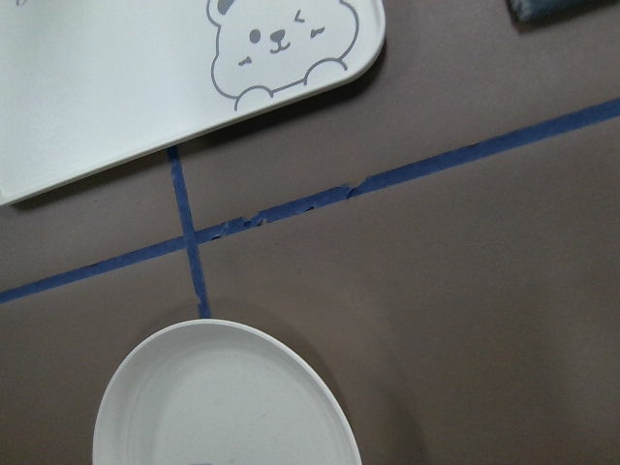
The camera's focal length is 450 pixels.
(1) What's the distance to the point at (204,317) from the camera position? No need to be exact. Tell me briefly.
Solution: Looks like 33 centimeters.
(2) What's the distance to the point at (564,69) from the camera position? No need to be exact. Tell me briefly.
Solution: Looks like 26 centimeters.
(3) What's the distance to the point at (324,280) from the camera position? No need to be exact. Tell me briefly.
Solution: Looks like 30 centimeters.
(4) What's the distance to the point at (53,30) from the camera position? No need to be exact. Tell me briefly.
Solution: Looks like 40 centimeters.
